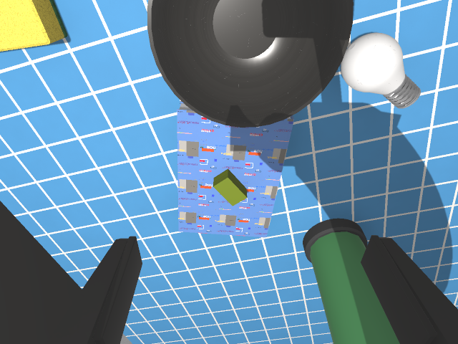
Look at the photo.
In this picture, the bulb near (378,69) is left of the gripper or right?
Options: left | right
right
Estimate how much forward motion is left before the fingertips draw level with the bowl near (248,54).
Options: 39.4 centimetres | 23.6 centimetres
23.6 centimetres
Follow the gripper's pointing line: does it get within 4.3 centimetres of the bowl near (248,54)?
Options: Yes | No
Yes
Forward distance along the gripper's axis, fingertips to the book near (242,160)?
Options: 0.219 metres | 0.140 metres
0.219 metres
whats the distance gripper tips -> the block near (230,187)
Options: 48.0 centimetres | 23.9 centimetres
23.9 centimetres
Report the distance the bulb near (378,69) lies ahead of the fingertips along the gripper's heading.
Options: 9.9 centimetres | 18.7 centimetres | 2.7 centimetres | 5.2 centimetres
18.7 centimetres
